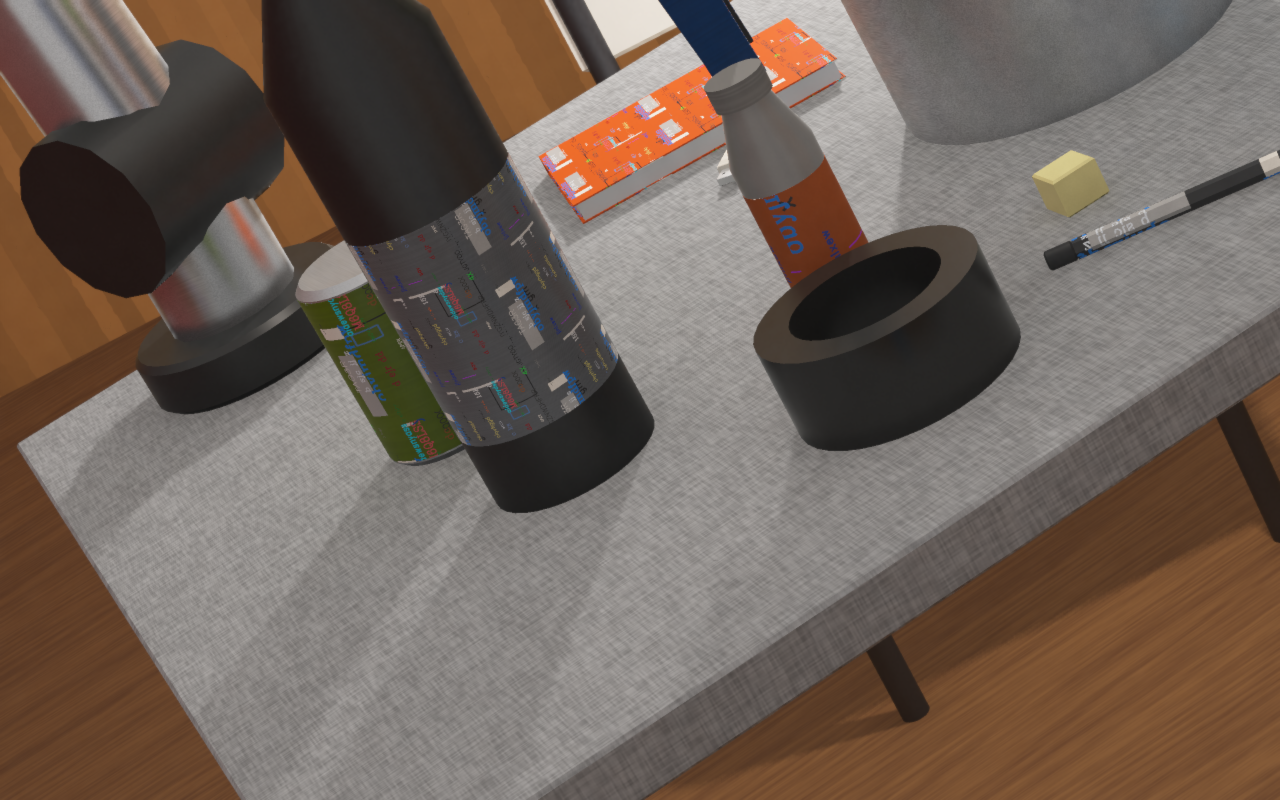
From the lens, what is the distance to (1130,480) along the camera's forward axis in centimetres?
311.7

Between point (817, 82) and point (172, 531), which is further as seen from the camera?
point (817, 82)

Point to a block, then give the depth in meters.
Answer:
(1070, 183), 1.505 meters

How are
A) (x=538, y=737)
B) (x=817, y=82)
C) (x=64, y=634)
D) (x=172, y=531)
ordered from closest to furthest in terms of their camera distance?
(x=538, y=737) → (x=172, y=531) → (x=817, y=82) → (x=64, y=634)

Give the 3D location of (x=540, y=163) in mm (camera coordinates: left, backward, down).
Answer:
(63, -1974, -149)

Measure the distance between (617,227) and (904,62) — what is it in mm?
230

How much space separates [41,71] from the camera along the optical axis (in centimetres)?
180.6

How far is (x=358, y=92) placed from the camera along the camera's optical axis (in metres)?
1.418

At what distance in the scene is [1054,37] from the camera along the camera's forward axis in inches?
63.10

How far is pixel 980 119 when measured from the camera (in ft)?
5.379

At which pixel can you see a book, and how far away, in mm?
(676, 125), 1868 mm

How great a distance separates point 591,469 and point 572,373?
0.048 meters

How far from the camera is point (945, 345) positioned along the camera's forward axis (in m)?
1.379

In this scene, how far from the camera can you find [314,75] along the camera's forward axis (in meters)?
1.420

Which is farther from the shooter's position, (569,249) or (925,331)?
(569,249)

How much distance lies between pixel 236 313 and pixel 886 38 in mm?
448

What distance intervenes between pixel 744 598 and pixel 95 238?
0.650 m

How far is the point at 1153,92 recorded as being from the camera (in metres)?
1.597

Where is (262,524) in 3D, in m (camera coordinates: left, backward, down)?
(0.200, -1.665, 0.066)
